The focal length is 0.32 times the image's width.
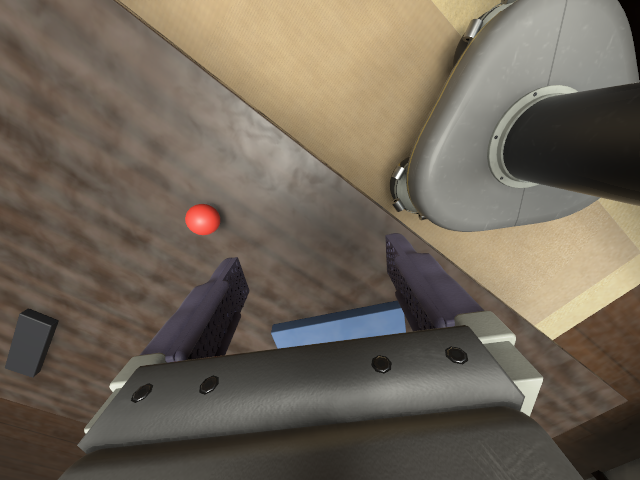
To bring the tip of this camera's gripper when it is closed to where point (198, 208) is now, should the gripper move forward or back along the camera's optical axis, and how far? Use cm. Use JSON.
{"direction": "forward", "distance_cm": 15.2}

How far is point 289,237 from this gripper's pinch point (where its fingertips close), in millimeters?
213

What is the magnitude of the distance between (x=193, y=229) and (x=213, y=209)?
0.122 ft

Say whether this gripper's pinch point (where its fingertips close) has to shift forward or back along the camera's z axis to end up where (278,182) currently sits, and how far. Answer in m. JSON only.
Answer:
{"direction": "forward", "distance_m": 0.172}

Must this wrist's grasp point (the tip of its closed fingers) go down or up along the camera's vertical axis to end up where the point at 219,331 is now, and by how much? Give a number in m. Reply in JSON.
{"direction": "down", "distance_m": 0.029}

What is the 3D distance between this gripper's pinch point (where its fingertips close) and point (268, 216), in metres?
0.21

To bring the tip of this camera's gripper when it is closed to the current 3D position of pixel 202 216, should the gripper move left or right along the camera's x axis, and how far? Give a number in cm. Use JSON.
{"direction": "left", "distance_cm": 15.0}

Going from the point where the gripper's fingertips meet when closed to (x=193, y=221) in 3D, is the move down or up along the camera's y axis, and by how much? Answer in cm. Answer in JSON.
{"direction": "up", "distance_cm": 4.0}

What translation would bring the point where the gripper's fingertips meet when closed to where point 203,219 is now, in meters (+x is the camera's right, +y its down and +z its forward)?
(-0.149, -0.043, 0.150)

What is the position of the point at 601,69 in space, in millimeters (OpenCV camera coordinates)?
(535, -324, 436)

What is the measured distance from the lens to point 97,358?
46.3 centimetres

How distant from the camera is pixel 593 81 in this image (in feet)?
1.46

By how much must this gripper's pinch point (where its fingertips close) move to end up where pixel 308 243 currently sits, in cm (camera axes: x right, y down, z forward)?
(-1.4, -1.1, 21.2)

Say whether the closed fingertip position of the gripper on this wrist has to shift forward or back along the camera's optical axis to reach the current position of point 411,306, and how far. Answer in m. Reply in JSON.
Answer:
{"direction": "back", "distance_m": 0.041}

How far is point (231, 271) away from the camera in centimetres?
13.7

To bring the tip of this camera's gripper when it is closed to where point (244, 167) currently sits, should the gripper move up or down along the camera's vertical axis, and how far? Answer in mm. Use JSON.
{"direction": "up", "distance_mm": 115}

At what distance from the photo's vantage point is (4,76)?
267 mm

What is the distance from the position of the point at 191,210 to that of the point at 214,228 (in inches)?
1.42

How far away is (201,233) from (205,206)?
0.122 feet

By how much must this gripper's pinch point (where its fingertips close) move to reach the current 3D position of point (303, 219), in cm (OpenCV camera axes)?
(-2.1, -4.7, 19.5)
